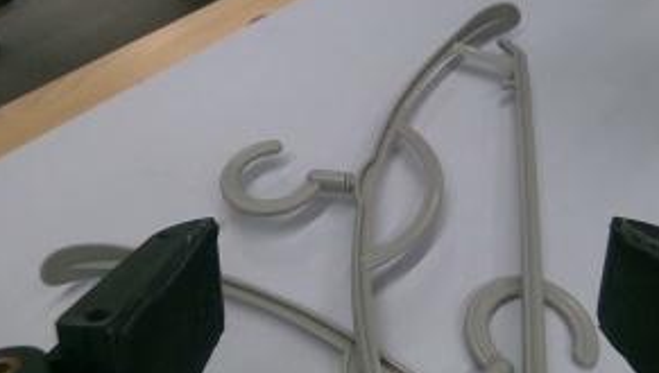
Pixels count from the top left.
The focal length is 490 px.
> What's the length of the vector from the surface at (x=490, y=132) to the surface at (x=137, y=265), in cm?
29.9 cm
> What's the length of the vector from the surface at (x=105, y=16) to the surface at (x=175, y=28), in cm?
141.1 cm
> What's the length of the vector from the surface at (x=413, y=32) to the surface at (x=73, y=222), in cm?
30.1 cm
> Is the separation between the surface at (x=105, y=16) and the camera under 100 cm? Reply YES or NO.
NO
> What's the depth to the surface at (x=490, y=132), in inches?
13.3 in
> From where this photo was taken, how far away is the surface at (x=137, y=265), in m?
0.079 m
